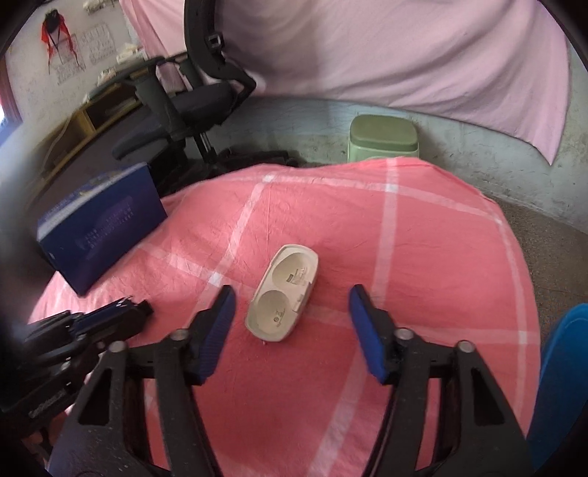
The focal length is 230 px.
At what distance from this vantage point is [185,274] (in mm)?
150

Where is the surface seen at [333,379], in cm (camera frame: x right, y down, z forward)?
(2.1, 7.1, 9.1)

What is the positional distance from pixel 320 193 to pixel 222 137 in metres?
1.189

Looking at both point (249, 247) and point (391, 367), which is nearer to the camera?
point (391, 367)

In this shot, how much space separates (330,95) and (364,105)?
135 millimetres

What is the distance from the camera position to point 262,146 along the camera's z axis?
1112 mm

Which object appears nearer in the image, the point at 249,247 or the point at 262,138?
the point at 249,247

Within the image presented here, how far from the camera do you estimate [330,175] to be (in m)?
0.182

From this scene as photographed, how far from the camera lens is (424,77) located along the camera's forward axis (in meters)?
0.512

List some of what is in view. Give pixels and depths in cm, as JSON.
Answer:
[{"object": "beige two-well tray", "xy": [283, 297], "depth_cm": 11.4}]

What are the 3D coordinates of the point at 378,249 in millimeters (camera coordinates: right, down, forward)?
(54, 10, 131)

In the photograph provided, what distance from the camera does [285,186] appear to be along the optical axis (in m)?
0.180

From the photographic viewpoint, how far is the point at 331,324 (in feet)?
0.366

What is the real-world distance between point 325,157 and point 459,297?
3.311 ft

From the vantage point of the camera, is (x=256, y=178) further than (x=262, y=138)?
No

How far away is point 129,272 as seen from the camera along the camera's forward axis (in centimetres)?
15.6

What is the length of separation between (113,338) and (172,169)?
4.914 ft

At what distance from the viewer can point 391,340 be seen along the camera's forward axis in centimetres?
7.1
